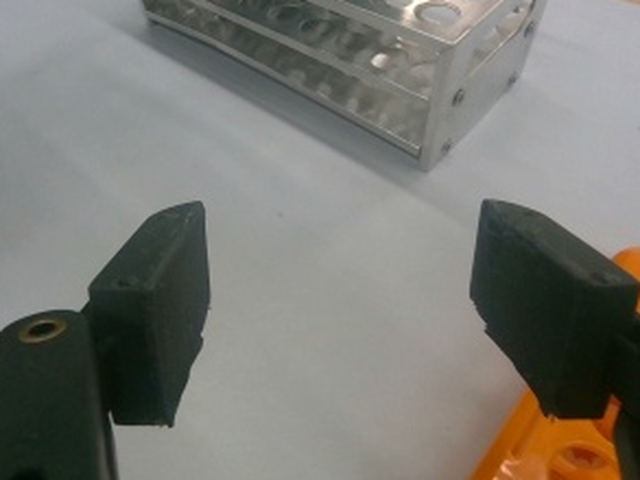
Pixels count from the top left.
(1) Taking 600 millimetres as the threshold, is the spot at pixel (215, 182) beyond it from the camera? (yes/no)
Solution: No.
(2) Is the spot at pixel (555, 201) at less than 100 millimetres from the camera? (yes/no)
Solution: No.
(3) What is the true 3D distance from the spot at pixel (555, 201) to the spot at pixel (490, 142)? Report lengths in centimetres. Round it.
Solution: ~5 centimetres
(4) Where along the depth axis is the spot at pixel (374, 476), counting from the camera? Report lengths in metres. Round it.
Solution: Around 0.17 metres.
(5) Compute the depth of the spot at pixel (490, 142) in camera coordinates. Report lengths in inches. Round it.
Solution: Depth: 10 inches.
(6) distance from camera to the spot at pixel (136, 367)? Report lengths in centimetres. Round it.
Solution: About 7 centimetres.
